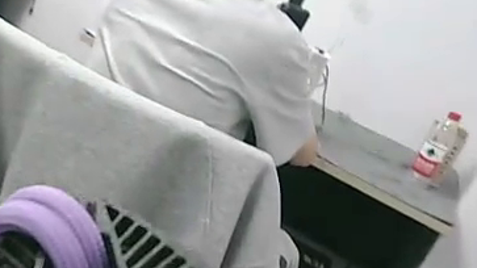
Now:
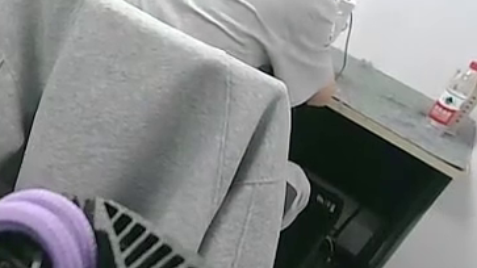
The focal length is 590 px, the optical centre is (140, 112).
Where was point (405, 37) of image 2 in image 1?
[380, 88]
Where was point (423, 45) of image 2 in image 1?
[399, 95]
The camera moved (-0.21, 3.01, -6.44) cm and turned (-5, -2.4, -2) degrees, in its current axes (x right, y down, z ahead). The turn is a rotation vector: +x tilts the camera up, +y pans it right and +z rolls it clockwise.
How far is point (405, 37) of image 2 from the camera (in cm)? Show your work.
In image 1: (380, 88)
Lens distortion: small
Without the rotation = (380, 88) rotated by (5, 2.4, 2) degrees = (413, 44)
Parallax in x = 413 − 405 = 8 px, too small to triangulate
Depth by eye ≈ 190.4 cm
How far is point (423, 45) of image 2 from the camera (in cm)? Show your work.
In image 1: (399, 95)
Lens distortion: small
Without the rotation = (399, 95) rotated by (5, 2.4, 2) degrees = (432, 52)
Parallax in x = 432 − 423 = 9 px, too small to triangulate
Depth by eye ≈ 188.0 cm
